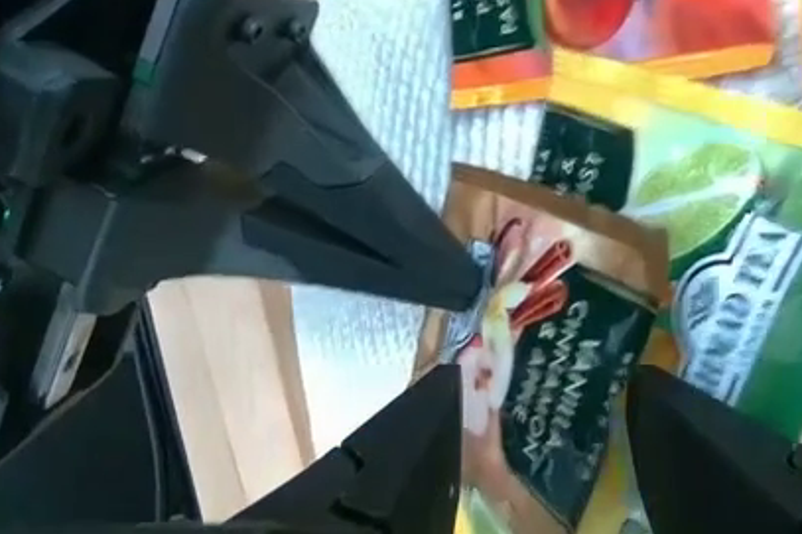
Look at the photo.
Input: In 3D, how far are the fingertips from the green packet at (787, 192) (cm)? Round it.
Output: 5 cm.
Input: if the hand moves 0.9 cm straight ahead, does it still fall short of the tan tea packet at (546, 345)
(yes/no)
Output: Yes.
